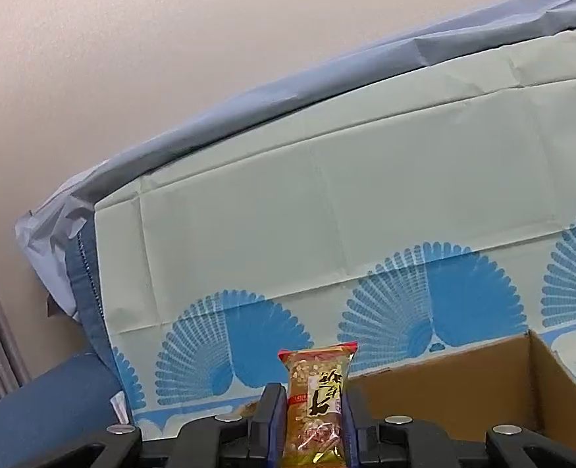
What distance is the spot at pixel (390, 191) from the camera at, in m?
about 0.681 m
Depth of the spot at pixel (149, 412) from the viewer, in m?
about 0.743 m
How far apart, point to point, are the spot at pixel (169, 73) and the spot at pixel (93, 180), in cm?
about 26.5 cm
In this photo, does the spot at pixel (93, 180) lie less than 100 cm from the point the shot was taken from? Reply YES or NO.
YES
